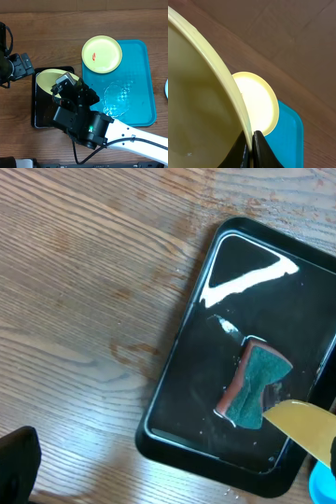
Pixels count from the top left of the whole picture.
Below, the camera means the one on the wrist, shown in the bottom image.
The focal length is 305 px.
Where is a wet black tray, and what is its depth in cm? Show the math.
Pixel: (166, 413)
Opposite edges: (207, 477), (309, 245)
Apparent size = √((309 - 207)² + (477 - 245)²) = 253 px
True size ≈ 29.0 cm
Distance from the camera = focal length × true size / apparent size = 305 × 29.0 / 253 = 35.0 cm
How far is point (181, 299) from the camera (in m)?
0.337
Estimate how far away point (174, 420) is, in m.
0.362
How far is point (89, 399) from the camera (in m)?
0.355
